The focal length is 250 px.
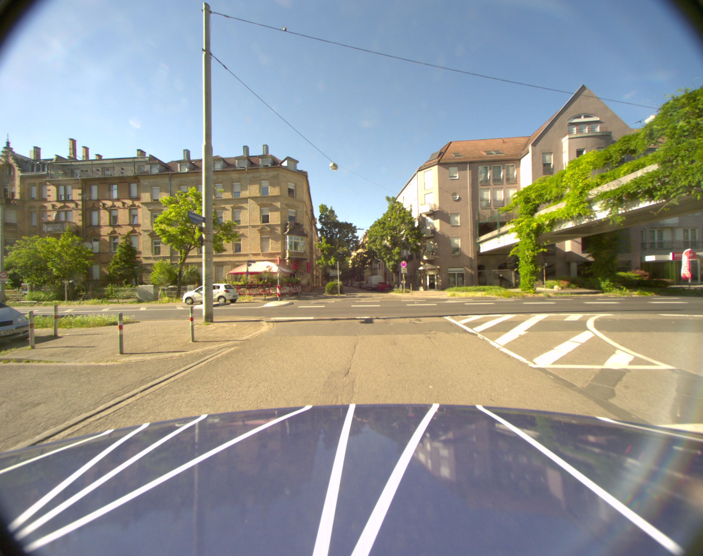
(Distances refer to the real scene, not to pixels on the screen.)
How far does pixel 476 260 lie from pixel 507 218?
19.6 ft

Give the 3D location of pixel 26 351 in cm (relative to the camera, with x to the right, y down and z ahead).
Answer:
(-824, 178, 624)

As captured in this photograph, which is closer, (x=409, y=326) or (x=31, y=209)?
(x=409, y=326)

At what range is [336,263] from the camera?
83.4 feet

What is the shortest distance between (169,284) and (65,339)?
2243cm

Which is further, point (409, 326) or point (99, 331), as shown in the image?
point (99, 331)

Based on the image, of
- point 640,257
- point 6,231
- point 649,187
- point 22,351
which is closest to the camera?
point 22,351

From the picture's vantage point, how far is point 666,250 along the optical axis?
2739 centimetres

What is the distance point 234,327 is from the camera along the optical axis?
27.8ft

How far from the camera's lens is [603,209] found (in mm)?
13388

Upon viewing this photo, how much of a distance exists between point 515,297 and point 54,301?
146 ft

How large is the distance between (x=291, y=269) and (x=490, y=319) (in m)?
26.3

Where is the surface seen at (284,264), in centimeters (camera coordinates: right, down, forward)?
(-855, -210, 3099)

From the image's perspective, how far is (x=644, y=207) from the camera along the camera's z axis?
1165 centimetres

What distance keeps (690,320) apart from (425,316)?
8.48 metres

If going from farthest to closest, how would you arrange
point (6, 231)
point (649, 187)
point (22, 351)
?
point (6, 231)
point (649, 187)
point (22, 351)

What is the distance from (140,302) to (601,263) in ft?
124

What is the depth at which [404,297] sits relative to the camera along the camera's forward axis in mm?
20866

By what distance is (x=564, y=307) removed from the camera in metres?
11.8

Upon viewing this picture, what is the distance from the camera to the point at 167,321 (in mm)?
10353

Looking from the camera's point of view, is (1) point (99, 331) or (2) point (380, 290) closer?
(1) point (99, 331)

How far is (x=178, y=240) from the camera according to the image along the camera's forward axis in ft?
66.9

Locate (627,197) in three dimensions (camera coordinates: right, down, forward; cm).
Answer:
(1350, -409, 1214)
